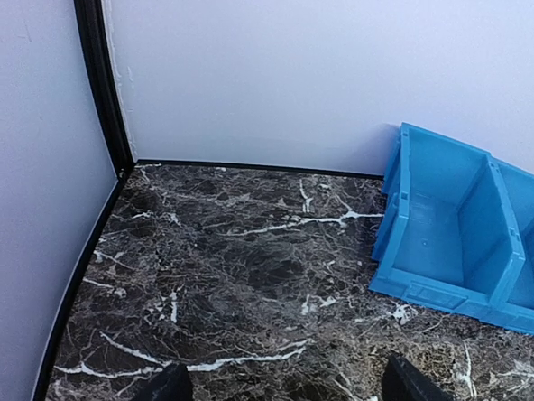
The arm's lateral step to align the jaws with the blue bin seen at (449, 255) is 24 cm right.
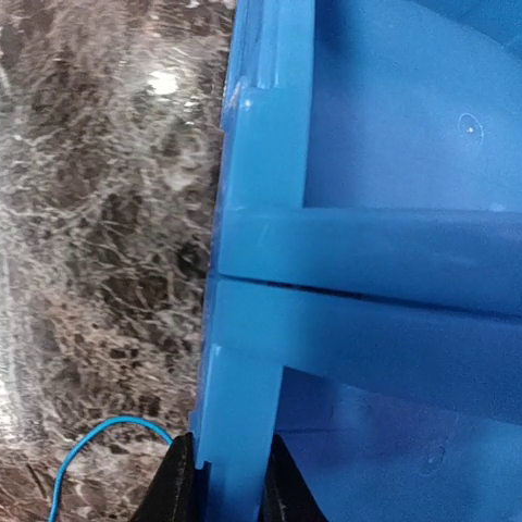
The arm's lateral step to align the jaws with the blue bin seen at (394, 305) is 2 cm right.
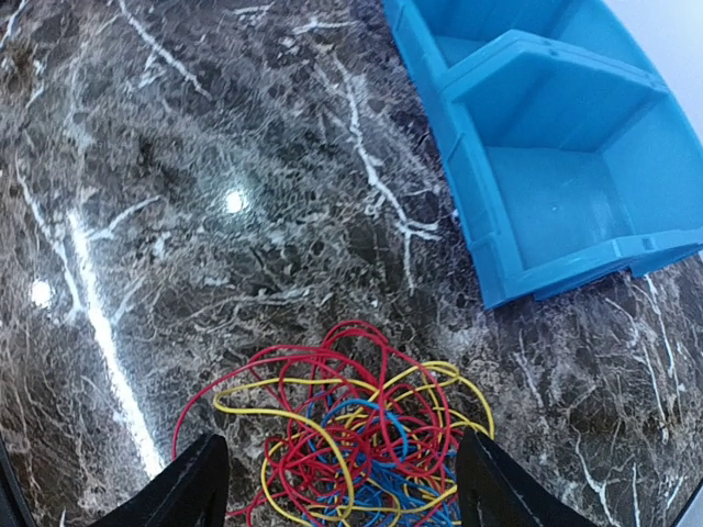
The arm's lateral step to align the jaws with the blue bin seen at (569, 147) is 22 cm right.
